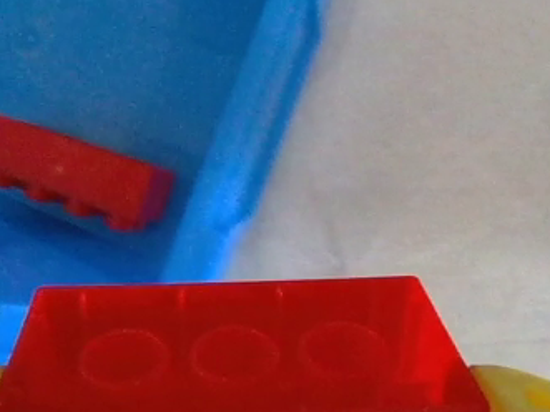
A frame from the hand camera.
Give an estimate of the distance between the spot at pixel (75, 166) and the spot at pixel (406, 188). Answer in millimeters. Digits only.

117

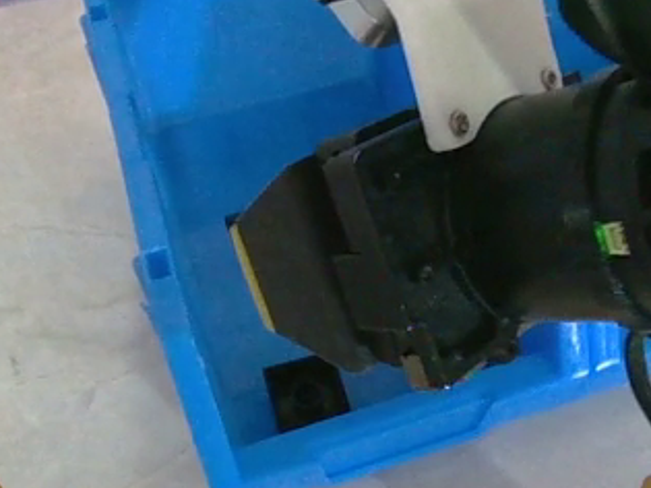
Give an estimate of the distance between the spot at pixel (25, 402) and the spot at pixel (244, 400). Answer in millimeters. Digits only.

102

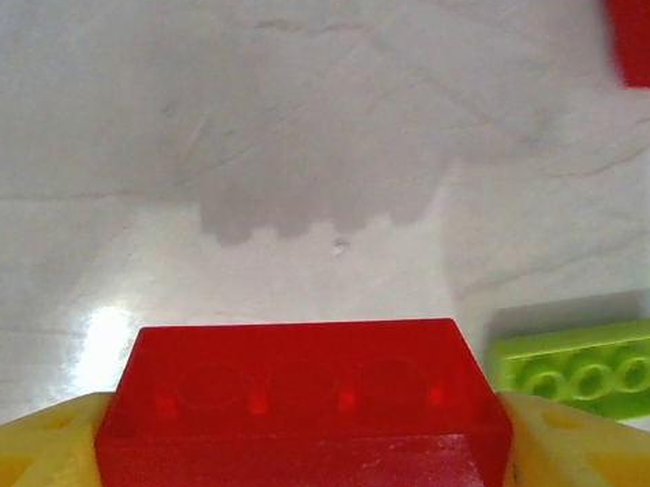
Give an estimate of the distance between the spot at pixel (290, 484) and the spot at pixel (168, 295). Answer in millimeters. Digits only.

83

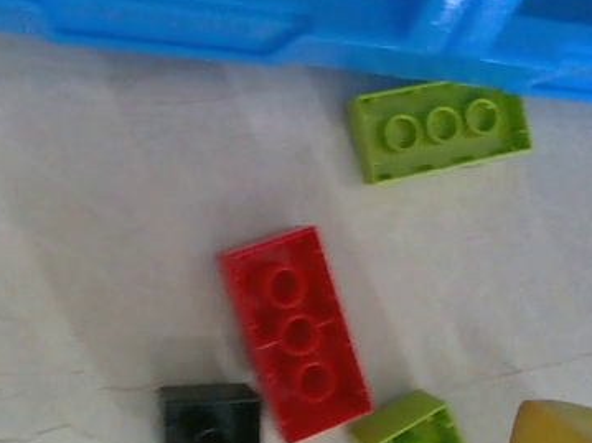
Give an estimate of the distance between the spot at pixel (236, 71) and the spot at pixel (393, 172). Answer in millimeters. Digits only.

66

